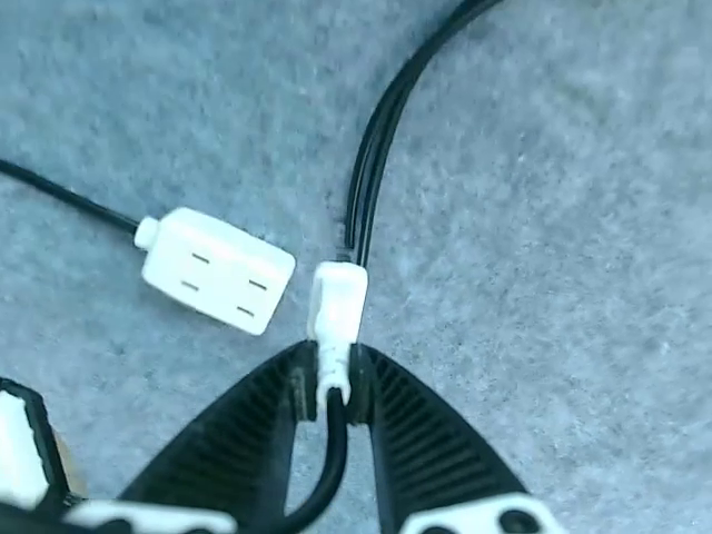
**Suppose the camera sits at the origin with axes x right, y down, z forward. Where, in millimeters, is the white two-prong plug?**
(-9, 11, 138)

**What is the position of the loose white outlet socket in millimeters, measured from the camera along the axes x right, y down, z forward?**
(-57, 1, 183)

